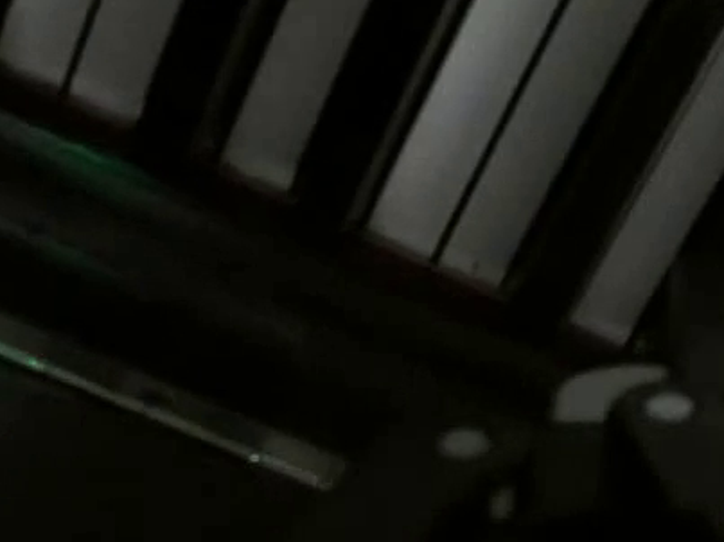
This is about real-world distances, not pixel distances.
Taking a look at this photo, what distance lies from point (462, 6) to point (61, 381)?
3.46 inches

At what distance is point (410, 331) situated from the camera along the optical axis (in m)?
0.234

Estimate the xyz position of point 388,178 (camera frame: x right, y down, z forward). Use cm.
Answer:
(0.5, -1.7, 24.2)

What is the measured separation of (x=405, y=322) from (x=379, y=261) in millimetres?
15

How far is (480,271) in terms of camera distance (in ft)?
0.806

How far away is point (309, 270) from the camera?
0.237m

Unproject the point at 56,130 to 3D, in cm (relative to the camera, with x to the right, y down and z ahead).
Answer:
(-5.0, -2.4, 24.1)

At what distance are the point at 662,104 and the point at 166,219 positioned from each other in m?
0.086

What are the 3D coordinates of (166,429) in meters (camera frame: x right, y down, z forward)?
(-0.026, 0.022, 0.198)

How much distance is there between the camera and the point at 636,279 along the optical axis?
239 mm

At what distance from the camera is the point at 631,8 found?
0.220 m

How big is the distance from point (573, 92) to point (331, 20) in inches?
1.72

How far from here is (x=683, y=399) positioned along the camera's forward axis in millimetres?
124

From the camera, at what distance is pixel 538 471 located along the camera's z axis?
122 mm

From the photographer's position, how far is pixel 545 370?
9.36 inches

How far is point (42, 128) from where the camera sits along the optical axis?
239mm
